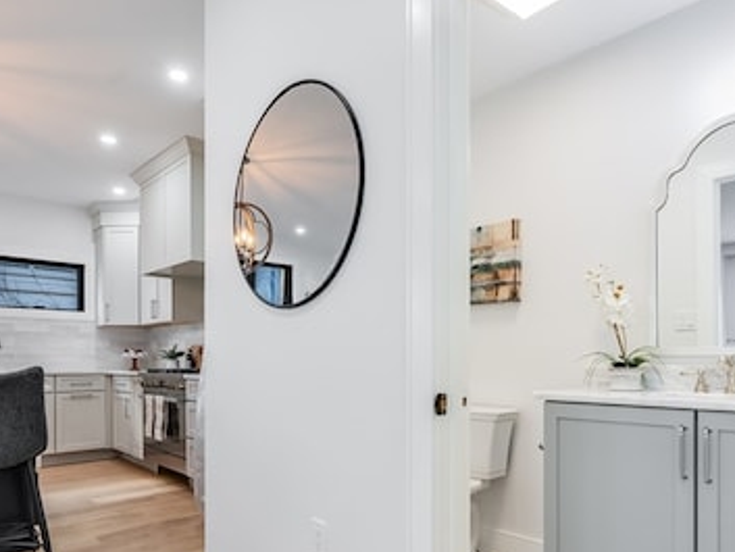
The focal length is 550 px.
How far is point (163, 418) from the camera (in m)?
4.480
